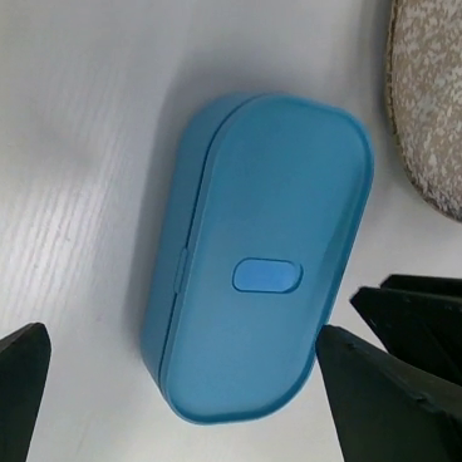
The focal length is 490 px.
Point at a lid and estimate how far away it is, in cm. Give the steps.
Pixel: (286, 175)
Opposite edges: (228, 420), (305, 100)
Size in pixels = √((305 − 228)² + (420 − 100)²) = 329 px
Physical size ≈ 18.4 cm
Distance = focal length × physical size ÷ size in pixels = 490 × 18.4 ÷ 329 = 27.4 cm
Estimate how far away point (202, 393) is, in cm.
28.0
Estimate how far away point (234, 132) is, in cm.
23.0
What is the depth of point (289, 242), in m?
0.269
